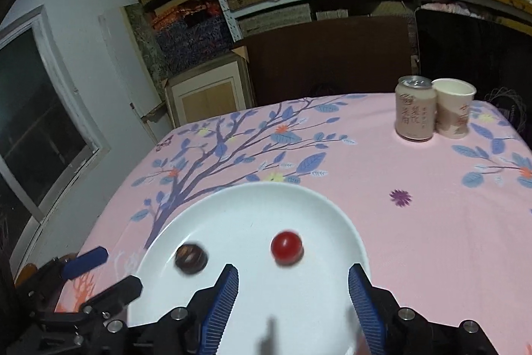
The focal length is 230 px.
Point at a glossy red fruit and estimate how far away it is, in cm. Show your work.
Location: (287, 248)
Edges: (282, 232), (290, 264)
Apparent size = √((290 - 282)² + (264 - 232)²) = 33 px
Real size ≈ 3.2 cm
Distance from the camera = focal length · real size / apparent size = 230 · 3.2 / 33 = 22.3 cm
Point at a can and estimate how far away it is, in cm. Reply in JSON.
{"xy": [415, 94], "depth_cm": 26.5}
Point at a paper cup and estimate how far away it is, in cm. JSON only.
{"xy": [455, 94], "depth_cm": 24.3}
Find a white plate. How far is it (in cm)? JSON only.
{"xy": [291, 329], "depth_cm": 18.4}
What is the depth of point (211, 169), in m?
0.39
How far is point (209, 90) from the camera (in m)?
1.16
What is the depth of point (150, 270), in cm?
23.8
